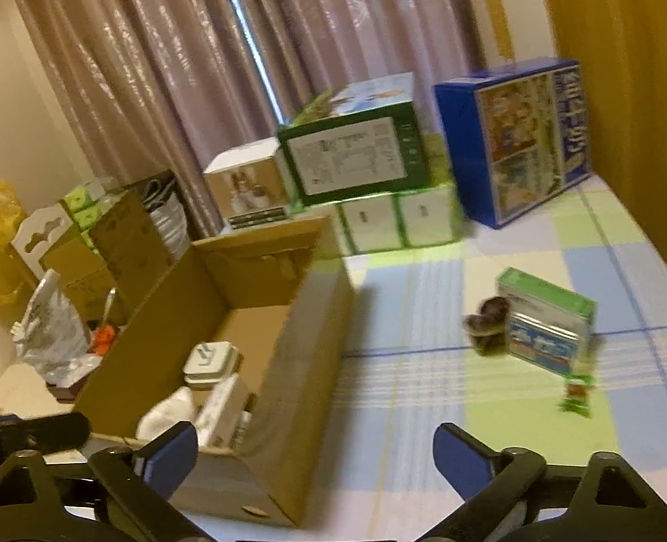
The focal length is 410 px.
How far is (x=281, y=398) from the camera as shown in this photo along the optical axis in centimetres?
32.3

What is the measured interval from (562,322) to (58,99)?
2222mm

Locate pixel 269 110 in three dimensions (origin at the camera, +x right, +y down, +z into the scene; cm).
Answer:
(-25.1, -65.7, 158.5)

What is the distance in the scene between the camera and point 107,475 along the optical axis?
0.068 m

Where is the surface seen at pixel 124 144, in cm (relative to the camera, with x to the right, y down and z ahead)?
(-100.5, -65.1, 179.4)

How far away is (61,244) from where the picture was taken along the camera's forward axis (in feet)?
4.067

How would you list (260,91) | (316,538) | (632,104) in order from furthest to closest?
(260,91) → (632,104) → (316,538)

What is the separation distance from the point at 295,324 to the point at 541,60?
633 millimetres

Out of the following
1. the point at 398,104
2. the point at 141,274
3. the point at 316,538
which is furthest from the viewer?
the point at 141,274

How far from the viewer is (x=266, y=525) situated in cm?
32.3

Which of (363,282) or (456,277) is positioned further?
(363,282)

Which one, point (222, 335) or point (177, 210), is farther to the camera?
point (177, 210)

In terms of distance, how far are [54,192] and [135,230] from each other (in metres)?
0.759

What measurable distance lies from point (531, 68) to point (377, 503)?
2.101 feet

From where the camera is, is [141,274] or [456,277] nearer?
[456,277]

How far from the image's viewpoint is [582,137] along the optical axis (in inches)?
24.84

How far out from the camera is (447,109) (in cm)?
57.3

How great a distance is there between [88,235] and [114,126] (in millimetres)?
885

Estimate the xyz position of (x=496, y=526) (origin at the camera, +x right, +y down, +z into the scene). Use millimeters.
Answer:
(29, 43, 58)

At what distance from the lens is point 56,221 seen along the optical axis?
1.437 metres

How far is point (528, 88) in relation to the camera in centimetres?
54.1

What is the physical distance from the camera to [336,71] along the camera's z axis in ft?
4.838

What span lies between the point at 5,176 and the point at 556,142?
2.030m
